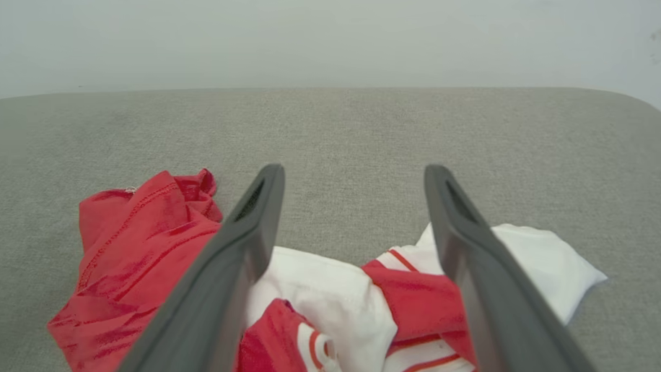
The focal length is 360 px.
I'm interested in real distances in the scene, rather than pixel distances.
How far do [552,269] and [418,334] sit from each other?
10.1 centimetres

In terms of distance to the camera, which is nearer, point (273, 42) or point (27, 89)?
point (273, 42)

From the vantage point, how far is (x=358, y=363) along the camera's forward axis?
196mm

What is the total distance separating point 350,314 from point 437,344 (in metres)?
0.069

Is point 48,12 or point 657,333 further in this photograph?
point 48,12

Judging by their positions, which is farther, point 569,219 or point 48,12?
point 48,12

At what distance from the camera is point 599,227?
274mm

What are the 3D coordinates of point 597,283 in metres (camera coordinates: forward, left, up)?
(0.243, -0.189, -0.070)

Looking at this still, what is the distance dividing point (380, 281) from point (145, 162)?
294 millimetres

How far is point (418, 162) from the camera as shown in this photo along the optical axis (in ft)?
1.126

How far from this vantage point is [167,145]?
40.3 centimetres

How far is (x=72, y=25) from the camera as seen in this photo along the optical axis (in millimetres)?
658

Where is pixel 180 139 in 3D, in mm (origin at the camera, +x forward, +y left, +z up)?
(409, 172, 54)

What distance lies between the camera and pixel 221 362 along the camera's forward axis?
0.071 m

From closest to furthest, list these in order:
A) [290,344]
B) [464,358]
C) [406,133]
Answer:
1. [290,344]
2. [464,358]
3. [406,133]

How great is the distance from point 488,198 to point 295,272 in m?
0.183

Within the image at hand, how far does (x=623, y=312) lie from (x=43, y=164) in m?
0.554

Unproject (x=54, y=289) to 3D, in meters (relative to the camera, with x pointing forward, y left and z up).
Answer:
(0.281, 0.212, -0.079)

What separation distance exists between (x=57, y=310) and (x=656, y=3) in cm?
84.3

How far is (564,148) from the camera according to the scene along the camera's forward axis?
347mm

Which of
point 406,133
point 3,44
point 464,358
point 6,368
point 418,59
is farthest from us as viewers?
point 3,44

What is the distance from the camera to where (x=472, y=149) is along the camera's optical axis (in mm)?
353

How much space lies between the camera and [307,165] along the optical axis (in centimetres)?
35.4
